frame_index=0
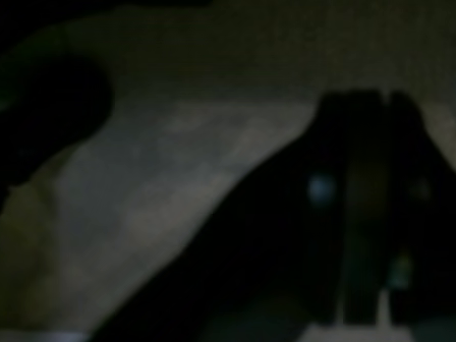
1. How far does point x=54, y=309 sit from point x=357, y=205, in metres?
1.017 meters
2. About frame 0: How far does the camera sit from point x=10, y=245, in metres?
0.939 meters
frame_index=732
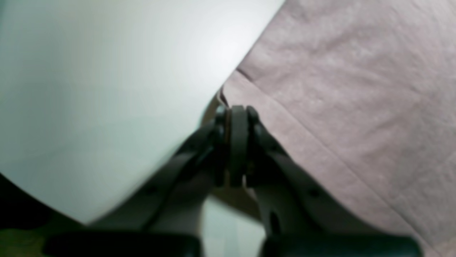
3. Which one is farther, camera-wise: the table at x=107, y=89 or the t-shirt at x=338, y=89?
the t-shirt
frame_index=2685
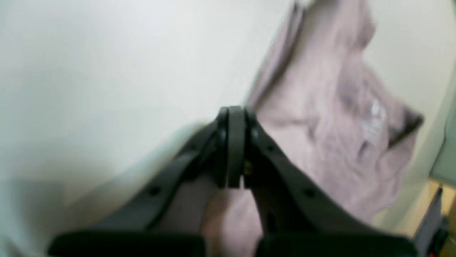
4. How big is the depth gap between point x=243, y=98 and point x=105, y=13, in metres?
0.047 meters
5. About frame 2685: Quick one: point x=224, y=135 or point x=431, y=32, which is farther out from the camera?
point x=431, y=32
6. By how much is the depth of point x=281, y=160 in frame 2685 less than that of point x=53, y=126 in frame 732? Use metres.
0.046 meters
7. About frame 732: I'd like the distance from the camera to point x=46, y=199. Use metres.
0.121 meters
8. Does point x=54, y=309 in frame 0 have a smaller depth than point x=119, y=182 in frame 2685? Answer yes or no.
no
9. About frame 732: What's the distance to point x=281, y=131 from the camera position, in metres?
0.170 meters
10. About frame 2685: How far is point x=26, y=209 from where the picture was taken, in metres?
0.096 meters
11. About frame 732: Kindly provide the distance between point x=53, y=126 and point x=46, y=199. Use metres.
0.047 meters
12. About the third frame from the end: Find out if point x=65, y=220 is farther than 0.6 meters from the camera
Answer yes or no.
yes
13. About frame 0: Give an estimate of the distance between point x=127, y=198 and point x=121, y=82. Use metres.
0.188 meters
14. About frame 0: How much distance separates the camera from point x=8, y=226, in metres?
0.910 meters
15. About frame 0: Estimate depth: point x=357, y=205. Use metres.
0.080 meters
